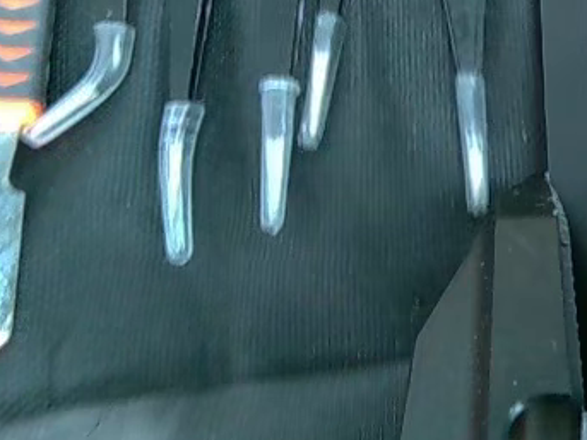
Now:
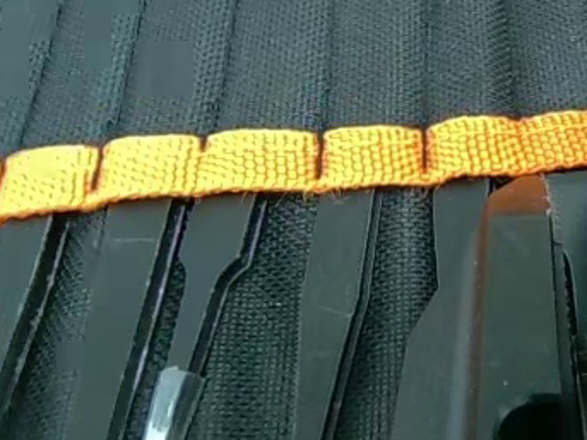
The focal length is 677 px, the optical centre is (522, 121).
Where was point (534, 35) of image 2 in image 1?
out of view
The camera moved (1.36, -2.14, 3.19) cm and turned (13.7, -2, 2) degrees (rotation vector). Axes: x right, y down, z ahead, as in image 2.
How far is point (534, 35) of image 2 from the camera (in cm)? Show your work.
Match in image 1: out of view, so can't triangulate
Depth by eye ≈ 12.0 cm
